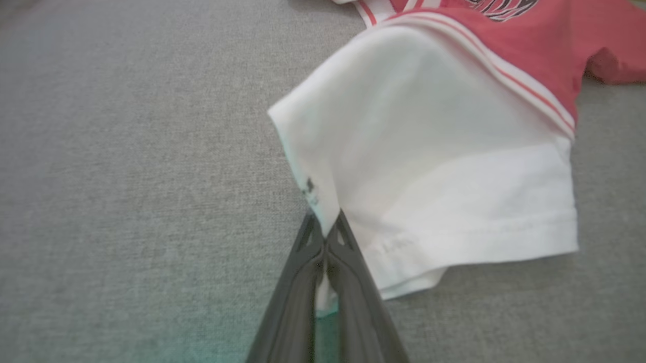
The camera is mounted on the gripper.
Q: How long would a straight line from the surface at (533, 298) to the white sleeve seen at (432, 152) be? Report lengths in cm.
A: 6.6
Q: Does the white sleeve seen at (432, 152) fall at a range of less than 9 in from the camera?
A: yes
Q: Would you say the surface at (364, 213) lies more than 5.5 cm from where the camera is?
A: yes
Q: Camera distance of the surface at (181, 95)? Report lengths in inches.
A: 5.6
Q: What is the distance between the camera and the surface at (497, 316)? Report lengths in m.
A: 0.083
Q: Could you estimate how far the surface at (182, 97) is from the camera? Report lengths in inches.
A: 5.5
